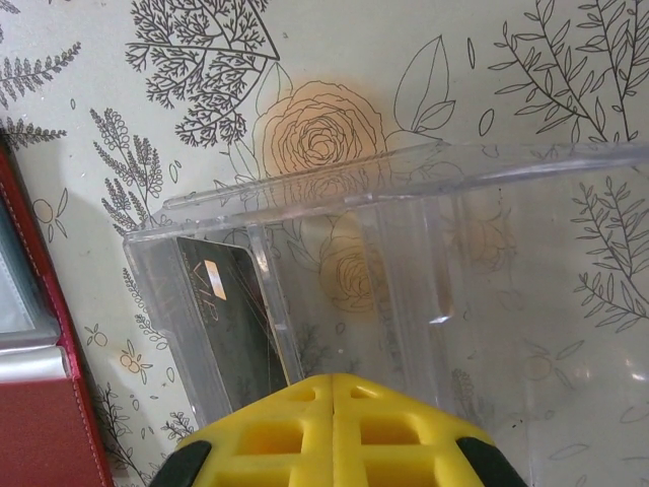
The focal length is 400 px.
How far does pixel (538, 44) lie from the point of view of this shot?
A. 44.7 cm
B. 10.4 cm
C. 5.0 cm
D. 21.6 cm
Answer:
B. 10.4 cm
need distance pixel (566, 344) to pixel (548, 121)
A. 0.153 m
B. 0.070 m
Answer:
B. 0.070 m
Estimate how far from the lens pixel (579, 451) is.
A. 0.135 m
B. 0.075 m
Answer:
A. 0.135 m
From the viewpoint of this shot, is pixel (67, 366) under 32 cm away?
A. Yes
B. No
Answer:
A. Yes
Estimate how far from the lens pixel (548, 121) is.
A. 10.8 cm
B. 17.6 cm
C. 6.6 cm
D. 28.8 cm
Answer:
A. 10.8 cm
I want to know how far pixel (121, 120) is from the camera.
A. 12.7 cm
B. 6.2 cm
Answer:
A. 12.7 cm
